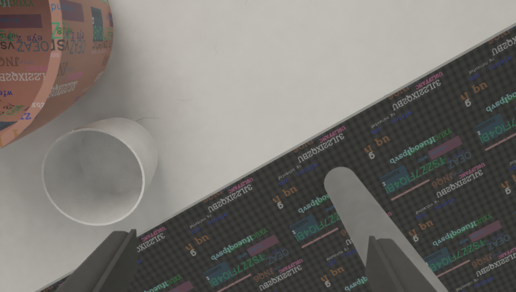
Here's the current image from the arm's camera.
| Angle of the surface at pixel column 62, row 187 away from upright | 2 degrees |
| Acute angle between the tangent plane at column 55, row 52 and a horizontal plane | 0 degrees |
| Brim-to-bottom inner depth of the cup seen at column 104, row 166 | 4cm |
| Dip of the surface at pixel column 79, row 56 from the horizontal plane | 87 degrees |
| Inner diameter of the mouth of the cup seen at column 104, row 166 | 4cm |
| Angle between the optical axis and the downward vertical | 14 degrees |
